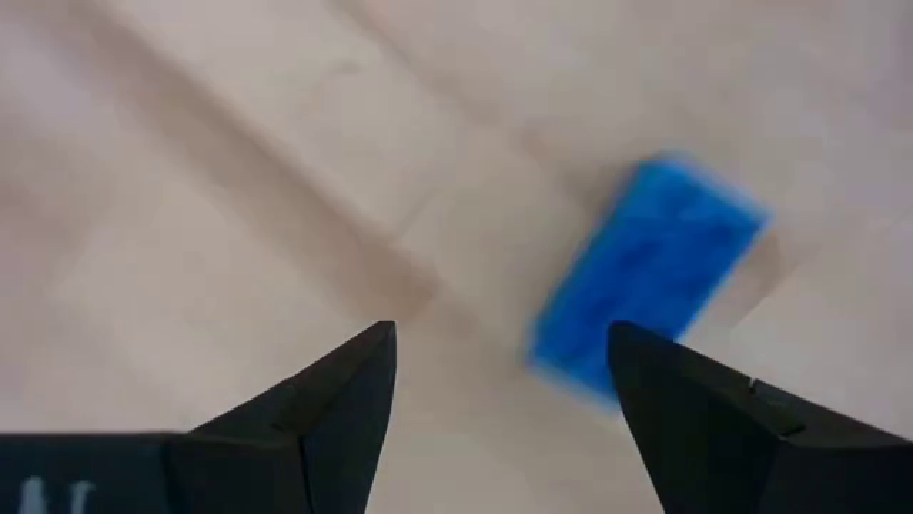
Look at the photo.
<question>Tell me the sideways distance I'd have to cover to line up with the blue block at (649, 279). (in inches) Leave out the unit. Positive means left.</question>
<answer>-1.5</answer>
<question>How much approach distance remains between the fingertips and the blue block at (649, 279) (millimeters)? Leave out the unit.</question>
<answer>13</answer>
